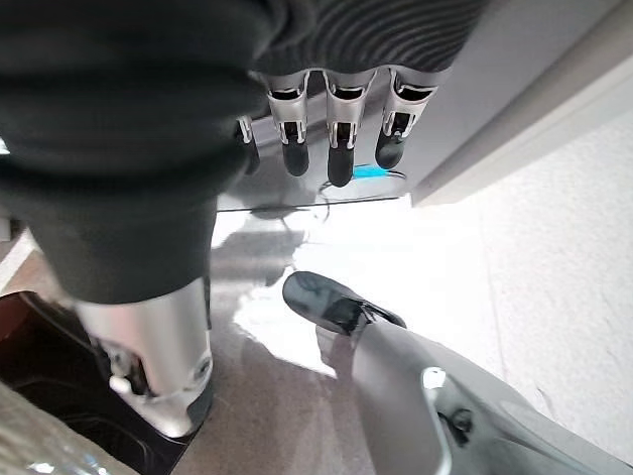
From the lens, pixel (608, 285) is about 52.3 centimeters away.
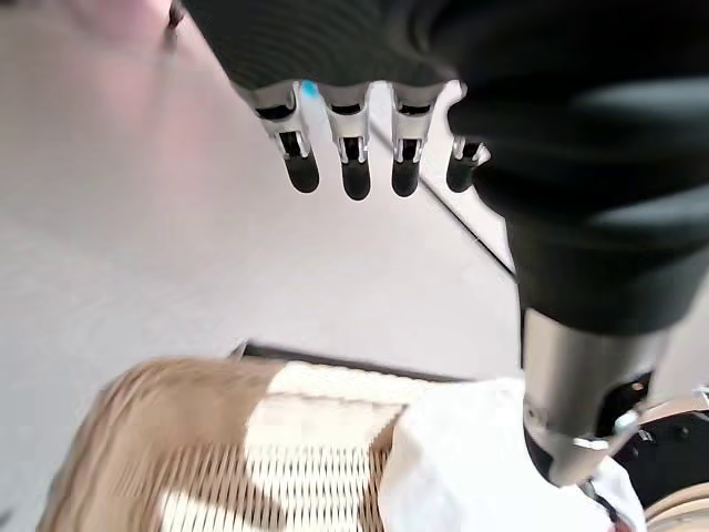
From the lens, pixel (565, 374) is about 7.2 centimeters away.
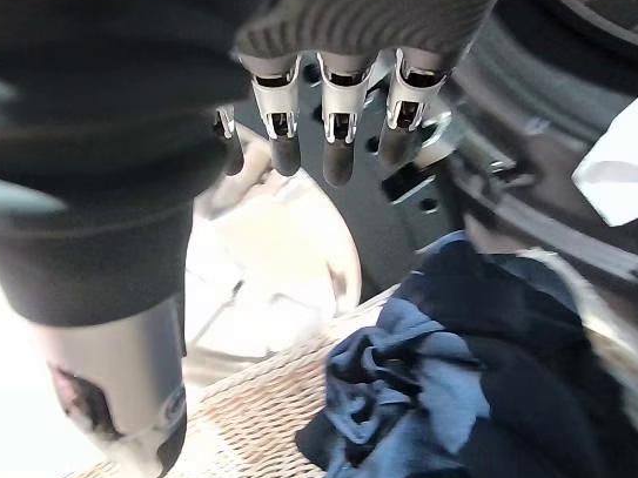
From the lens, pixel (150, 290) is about 6.3 centimeters away.
